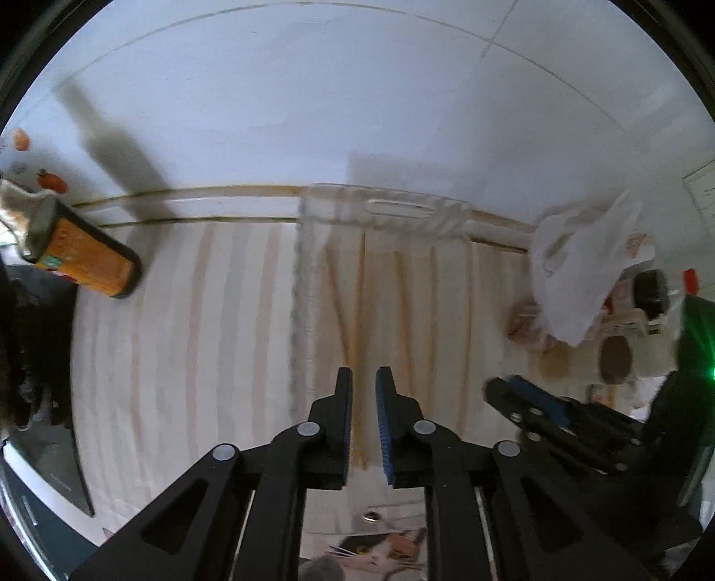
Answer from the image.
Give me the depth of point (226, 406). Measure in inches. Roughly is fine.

9

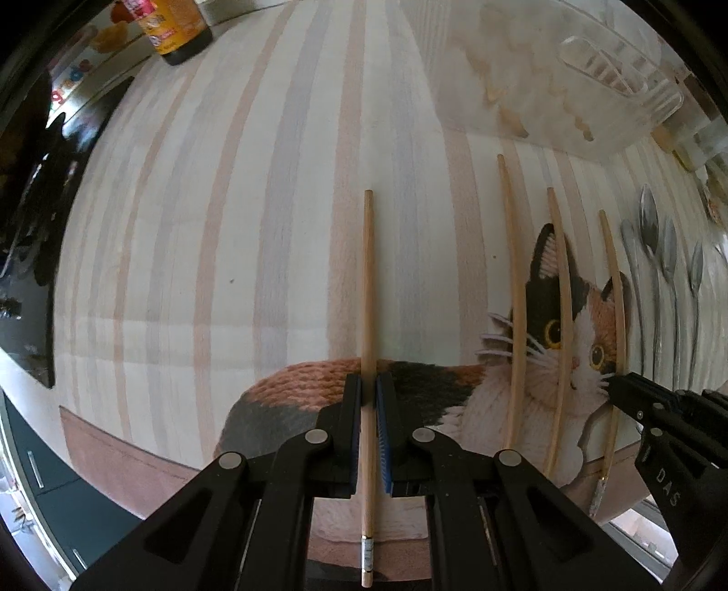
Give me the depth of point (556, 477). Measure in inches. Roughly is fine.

5

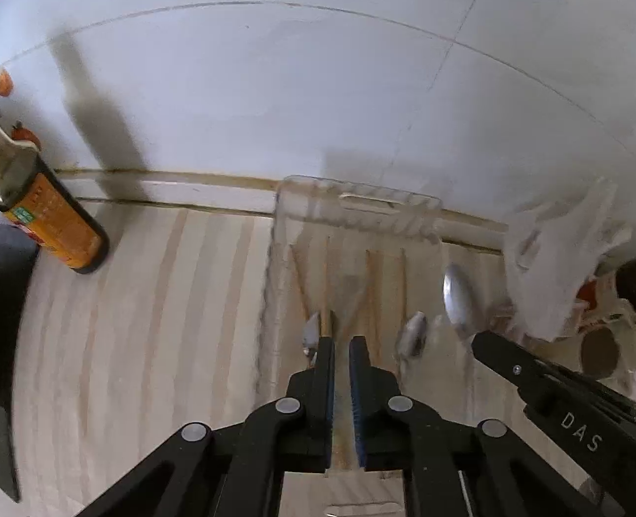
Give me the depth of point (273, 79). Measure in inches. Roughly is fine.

8

